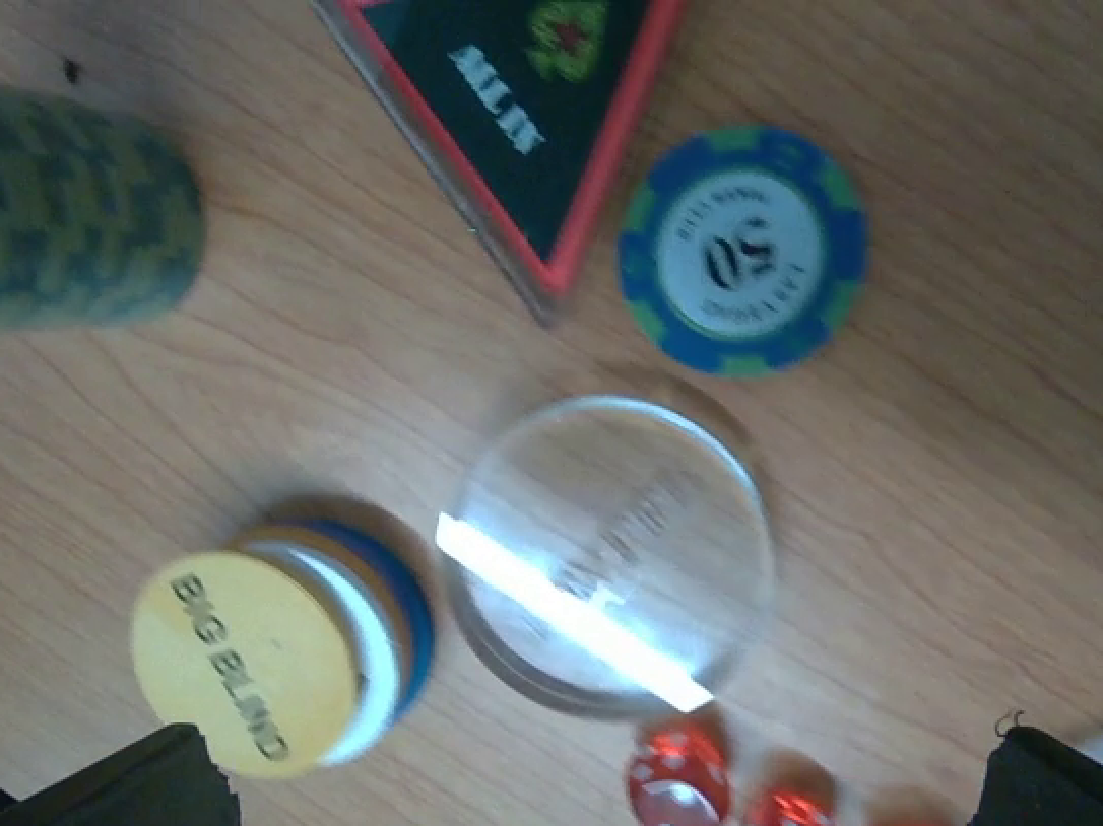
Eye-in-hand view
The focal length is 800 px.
Tell me if the blue chip @ [744, 242] would slide into a 0.7 inches opening without touching the sides. No.
Distance between the blue chip @ [744, 242] and the yellow BIG BLIND disc @ [244, 658] please Between the blue chip @ [744, 242] and the yellow BIG BLIND disc @ [244, 658], the distance is 4.6 inches.
Estimate the distance between the camera and the blue chip @ [744, 242]. The distance between the camera and the blue chip @ [744, 242] comes out to 5.1 inches.
